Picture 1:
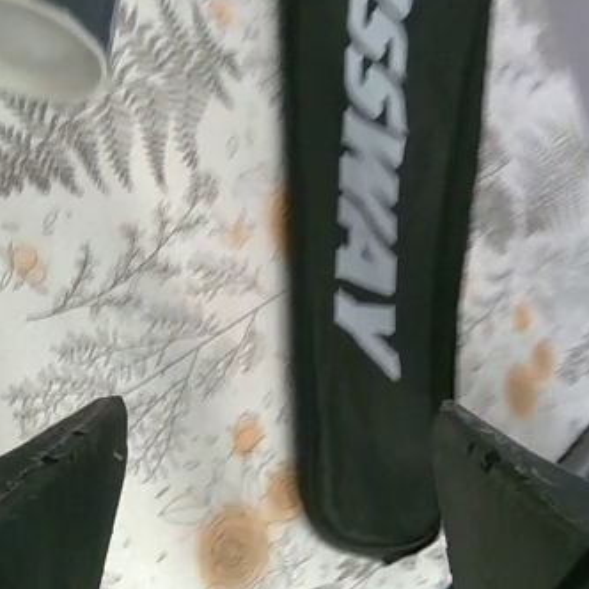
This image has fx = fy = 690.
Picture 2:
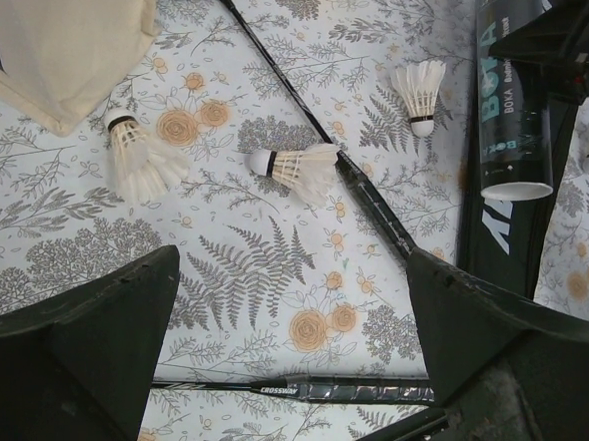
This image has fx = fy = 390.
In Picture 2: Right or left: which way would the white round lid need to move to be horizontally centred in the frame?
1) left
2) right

1

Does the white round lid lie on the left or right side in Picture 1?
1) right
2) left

2

